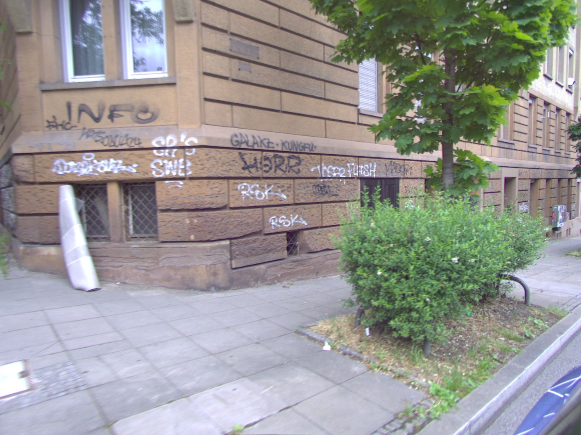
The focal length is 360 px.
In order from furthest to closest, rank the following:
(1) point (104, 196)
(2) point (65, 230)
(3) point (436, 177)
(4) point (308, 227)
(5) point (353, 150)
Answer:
(5) point (353, 150)
(4) point (308, 227)
(1) point (104, 196)
(2) point (65, 230)
(3) point (436, 177)

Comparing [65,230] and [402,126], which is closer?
[402,126]

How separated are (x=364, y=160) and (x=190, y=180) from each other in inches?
155

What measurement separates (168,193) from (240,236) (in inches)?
49.7

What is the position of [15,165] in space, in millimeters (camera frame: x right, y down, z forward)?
(-4142, -761, 5195)

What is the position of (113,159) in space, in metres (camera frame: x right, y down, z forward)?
(-2.59, -0.82, 5.13)

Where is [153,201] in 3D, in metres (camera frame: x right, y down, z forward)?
(-2.05, -0.23, 5.29)

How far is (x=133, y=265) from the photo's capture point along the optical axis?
5224mm

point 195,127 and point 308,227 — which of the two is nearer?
point 195,127

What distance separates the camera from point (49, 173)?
16.9 ft

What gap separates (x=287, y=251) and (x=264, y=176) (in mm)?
1445

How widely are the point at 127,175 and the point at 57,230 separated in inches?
53.9

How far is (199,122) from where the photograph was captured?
5.13m

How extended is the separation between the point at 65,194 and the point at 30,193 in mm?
658

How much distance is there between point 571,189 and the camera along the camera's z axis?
21113 millimetres

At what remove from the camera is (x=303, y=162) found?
641 centimetres

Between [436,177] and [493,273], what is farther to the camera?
[493,273]

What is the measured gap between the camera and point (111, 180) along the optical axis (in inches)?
205

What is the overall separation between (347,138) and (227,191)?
3.15 m

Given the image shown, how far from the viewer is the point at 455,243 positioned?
316 cm

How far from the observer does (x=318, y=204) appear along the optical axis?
670 cm

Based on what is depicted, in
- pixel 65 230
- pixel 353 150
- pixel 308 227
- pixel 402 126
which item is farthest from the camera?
pixel 353 150

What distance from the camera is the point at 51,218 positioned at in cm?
524
